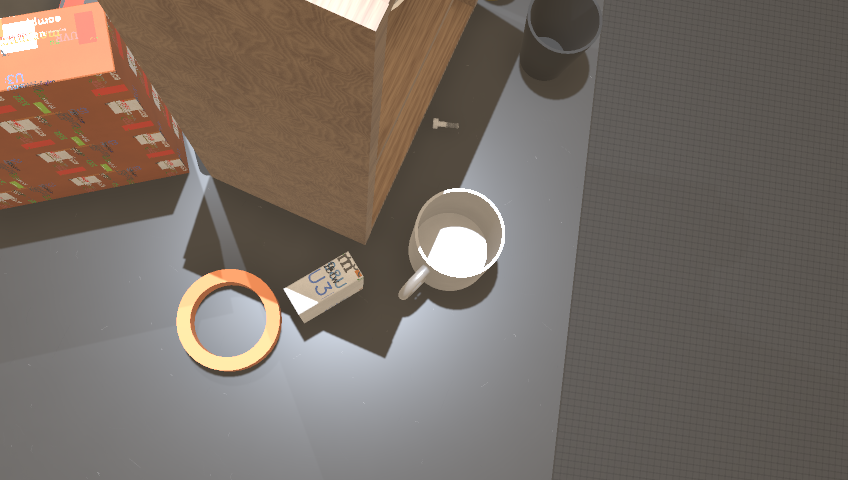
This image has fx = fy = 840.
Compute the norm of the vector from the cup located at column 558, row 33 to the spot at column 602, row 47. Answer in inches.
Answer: approx. 38.3 inches
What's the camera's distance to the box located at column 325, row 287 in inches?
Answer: approx. 31.2 inches
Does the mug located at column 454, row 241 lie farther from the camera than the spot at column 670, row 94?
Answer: no
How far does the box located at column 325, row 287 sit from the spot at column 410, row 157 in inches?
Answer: approx. 7.8 inches
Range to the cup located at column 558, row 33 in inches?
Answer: approx. 36.9 inches
